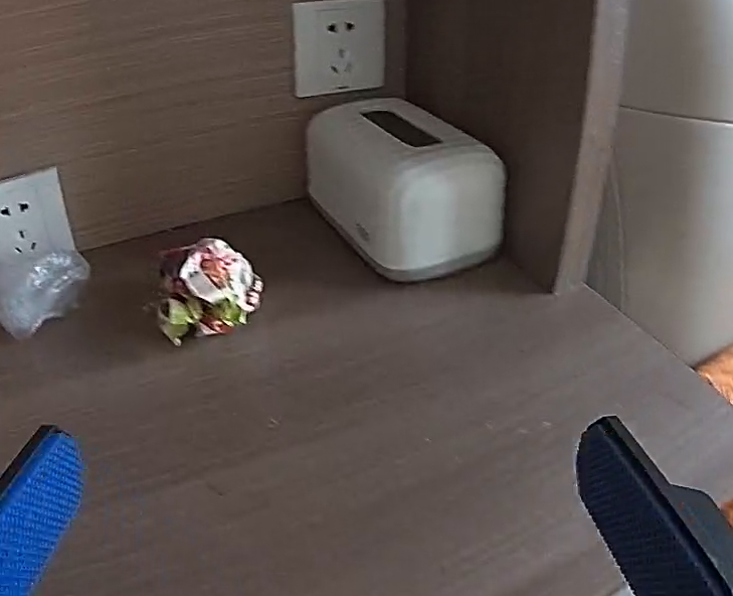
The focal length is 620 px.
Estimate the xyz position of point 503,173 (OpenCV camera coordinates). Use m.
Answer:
(0.103, -0.092, 0.450)

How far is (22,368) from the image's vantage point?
376 millimetres

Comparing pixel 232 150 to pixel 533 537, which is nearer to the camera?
pixel 533 537

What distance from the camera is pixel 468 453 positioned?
334 millimetres

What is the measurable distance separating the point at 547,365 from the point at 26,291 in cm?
36.0

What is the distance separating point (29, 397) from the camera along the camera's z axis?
355 millimetres

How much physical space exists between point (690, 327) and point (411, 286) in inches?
15.16

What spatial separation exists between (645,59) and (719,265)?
0.242 meters

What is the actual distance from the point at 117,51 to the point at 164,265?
7.03 inches

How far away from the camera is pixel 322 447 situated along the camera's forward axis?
33.7cm

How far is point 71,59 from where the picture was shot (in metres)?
0.411

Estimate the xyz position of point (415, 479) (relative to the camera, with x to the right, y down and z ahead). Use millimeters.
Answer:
(27, 97, 319)

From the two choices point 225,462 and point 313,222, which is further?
point 313,222

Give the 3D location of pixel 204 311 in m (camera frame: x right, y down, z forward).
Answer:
(-0.104, 0.009, 0.389)

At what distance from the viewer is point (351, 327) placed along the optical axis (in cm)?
42.2

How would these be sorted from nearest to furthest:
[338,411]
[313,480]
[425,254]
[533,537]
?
[533,537]
[313,480]
[338,411]
[425,254]

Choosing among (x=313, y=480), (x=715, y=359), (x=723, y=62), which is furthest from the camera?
(x=715, y=359)

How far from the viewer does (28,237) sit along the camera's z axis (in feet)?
1.509

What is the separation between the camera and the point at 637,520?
3.49 inches

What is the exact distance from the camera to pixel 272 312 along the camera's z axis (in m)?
0.436

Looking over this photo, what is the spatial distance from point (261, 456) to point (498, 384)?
151mm

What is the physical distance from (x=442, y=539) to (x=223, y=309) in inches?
7.56

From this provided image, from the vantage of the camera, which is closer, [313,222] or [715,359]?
[313,222]
